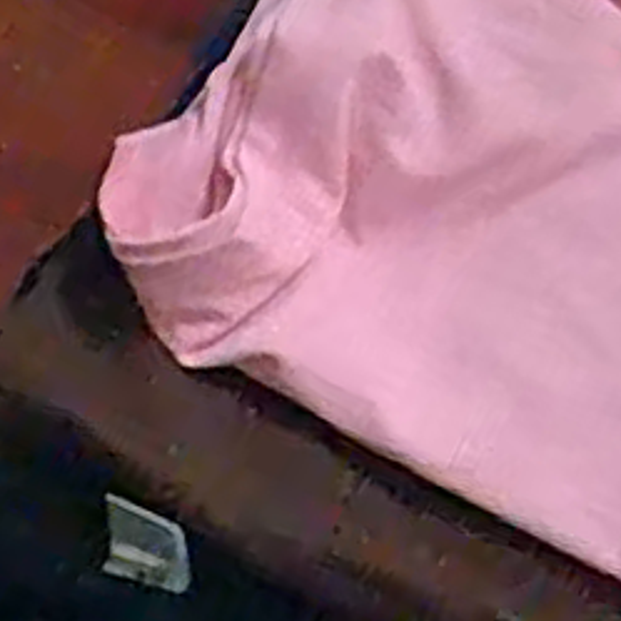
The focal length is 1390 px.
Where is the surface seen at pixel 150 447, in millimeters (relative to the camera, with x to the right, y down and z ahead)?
(-50, 43, 450)

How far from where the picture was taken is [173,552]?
44.0 centimetres

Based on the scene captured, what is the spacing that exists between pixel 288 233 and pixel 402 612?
12.4cm

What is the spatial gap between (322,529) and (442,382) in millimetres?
61

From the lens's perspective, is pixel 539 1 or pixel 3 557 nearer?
pixel 3 557

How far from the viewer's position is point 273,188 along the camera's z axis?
452 millimetres

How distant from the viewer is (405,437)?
444mm

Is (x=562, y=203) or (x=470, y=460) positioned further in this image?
(x=562, y=203)

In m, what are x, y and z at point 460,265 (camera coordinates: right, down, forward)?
(0.052, -0.015, 0.478)

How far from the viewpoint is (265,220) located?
0.444 meters

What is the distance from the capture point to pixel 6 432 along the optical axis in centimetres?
45.6

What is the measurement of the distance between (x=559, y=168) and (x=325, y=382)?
117 millimetres

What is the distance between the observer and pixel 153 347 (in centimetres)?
45.4

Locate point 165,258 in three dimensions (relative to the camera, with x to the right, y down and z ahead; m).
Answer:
(-0.045, -0.017, 0.442)

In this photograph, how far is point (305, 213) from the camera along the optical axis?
45.6 cm

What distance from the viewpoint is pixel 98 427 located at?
0.453 m

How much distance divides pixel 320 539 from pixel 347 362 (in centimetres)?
5.7

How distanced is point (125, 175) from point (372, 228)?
0.085m

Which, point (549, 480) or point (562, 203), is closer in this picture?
point (549, 480)

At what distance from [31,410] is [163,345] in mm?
46

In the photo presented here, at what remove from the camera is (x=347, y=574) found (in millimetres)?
433
